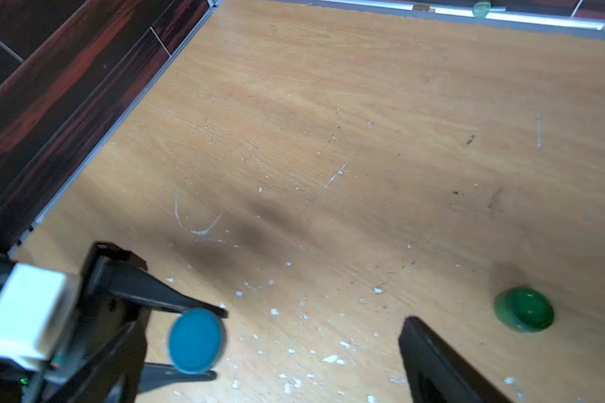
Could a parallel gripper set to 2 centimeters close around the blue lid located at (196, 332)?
no

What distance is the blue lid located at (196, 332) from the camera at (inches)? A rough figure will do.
I'd estimate 7 inches.

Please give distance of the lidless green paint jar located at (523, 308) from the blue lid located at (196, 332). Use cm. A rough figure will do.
Best guess: 27 centimeters.

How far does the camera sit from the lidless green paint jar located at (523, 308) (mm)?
241 millimeters or so.

